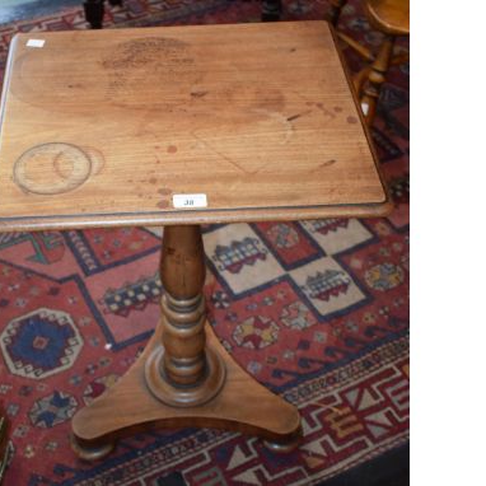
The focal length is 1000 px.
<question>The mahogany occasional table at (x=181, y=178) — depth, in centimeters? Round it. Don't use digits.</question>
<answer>One hundred fifty centimetres.</answer>
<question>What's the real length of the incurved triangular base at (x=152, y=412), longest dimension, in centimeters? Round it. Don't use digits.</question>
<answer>Forty-three centimetres.</answer>
